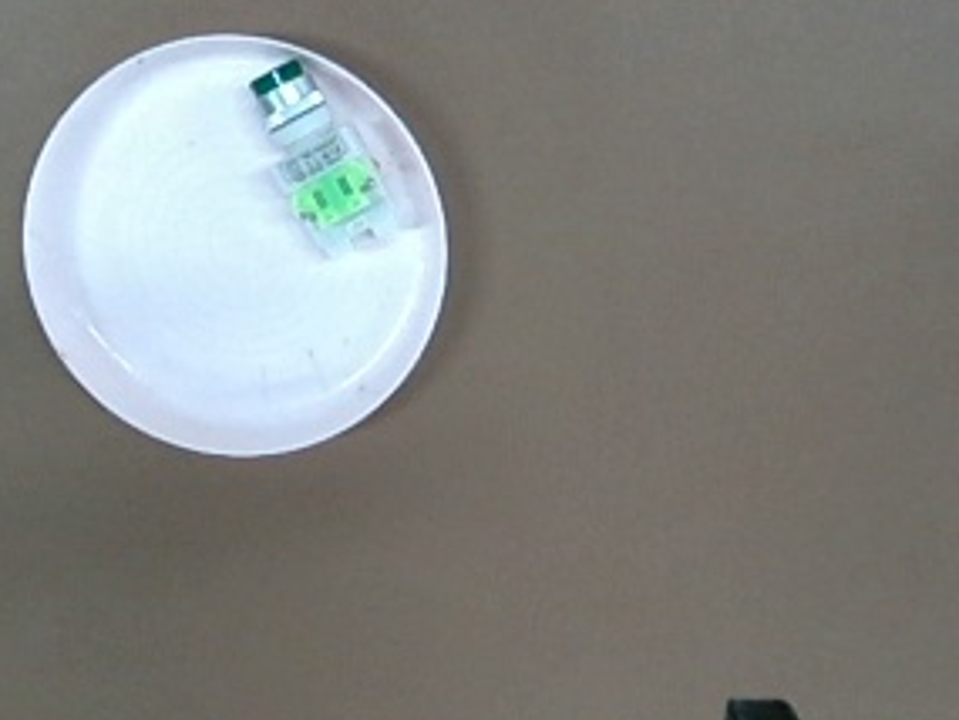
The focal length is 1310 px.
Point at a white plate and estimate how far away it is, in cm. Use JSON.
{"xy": [193, 307], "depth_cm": 58.1}
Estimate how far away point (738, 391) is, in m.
0.57
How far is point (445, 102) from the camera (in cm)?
56.0
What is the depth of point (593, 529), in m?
0.59
